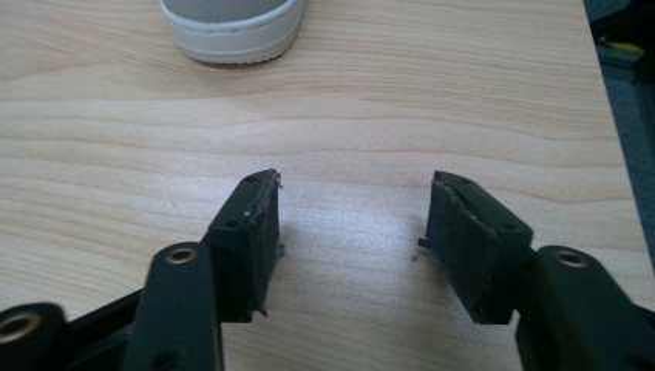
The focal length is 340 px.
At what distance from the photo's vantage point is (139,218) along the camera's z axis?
11.4 centimetres

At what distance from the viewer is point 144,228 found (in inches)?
4.42

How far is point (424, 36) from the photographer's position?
158mm

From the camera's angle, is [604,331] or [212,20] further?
[212,20]

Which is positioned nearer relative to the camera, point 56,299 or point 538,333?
point 538,333

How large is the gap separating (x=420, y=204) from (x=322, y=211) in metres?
0.034

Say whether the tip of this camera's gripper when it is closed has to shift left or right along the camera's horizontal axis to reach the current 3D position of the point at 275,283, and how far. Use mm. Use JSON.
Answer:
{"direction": "left", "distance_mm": 24}

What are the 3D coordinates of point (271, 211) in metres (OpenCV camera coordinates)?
(-0.014, 0.007, 0.087)

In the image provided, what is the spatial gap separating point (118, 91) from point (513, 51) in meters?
0.176

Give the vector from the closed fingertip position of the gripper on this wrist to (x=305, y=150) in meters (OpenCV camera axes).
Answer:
(-0.017, -0.020, 0.014)

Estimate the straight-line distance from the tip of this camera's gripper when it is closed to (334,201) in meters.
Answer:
0.007

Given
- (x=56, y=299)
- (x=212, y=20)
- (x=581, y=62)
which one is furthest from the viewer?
(x=581, y=62)

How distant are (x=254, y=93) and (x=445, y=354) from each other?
117mm

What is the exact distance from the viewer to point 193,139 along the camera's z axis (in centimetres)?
13.0

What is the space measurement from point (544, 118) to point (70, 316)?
0.586ft

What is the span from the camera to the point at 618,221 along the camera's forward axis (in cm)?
11.1

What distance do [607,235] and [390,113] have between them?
0.084 m

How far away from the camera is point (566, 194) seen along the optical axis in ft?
0.381

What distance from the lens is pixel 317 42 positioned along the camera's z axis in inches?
6.15

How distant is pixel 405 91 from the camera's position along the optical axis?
14.1cm

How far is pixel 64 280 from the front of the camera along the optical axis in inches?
4.09

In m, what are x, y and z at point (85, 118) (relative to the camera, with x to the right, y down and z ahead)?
(-0.098, -0.027, 0.136)

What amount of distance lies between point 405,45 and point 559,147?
0.255 feet

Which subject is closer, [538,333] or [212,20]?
[538,333]

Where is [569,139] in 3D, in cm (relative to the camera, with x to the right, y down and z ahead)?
(9.3, -1.7, 12.7)

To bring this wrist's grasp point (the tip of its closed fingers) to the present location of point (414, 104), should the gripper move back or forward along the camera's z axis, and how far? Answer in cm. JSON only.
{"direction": "forward", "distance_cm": 2.5}

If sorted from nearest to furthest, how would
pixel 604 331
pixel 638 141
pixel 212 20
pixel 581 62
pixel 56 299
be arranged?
pixel 604 331 < pixel 56 299 < pixel 212 20 < pixel 581 62 < pixel 638 141
